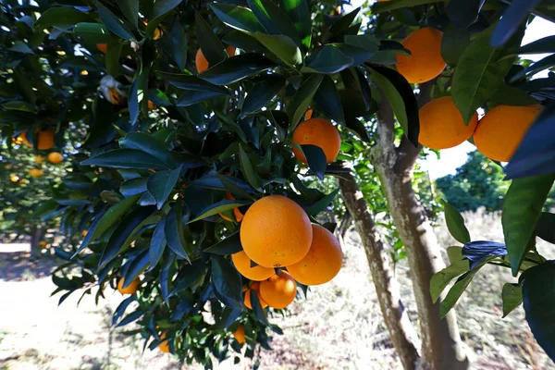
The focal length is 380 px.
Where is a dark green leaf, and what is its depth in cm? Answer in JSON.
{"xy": [237, 68], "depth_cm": 43.8}
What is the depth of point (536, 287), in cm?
37.3
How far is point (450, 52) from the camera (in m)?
0.46
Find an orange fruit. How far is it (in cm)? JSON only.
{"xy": [276, 232], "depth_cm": 41.0}
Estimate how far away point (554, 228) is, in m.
0.44
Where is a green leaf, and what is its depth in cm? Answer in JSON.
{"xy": [478, 75], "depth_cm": 40.3}
